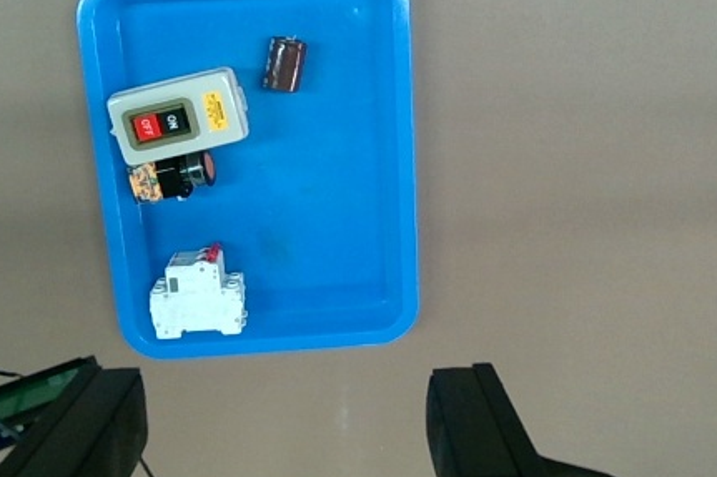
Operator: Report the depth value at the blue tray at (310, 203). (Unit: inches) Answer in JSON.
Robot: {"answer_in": 22.6}
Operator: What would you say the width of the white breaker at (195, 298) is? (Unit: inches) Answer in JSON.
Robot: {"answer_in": 3.1}
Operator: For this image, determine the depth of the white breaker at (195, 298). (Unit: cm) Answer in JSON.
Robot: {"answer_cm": 55.0}
